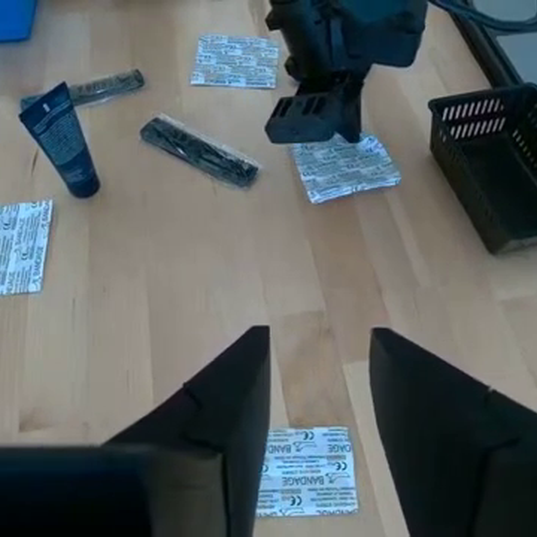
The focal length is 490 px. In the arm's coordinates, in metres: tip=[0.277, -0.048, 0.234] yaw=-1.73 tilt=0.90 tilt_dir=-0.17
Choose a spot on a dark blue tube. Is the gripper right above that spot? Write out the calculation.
Dark blue tube: pixel (48, 118)
Going straight down, the gripper lands at: (290, 487)
Error right in the image ≈ -0.184 m
Error up in the image ≈ 0.245 m
Image right, in the arm's axes = (cos(yaw), sin(yaw)) = (cos(-1.73), sin(-1.73)) = (-0.159, -0.987)
Image up, in the arm's axes = (-sin(yaw), cos(yaw)) = (0.987, -0.159)
Move = error right × image right + error up × image up = -0.184 × (-0.159, -0.987) + 0.245 × (0.987, -0.159) = (0.271, 0.143) m
Target = tip + move = (0.277, -0.048) + (0.271, 0.143) = (0.548, 0.095) m
Length of the move = √(0.271² + 0.143²) = 0.306 m
Lined up (within 0.02 m)? 0.306 ≥ 0.02, so no
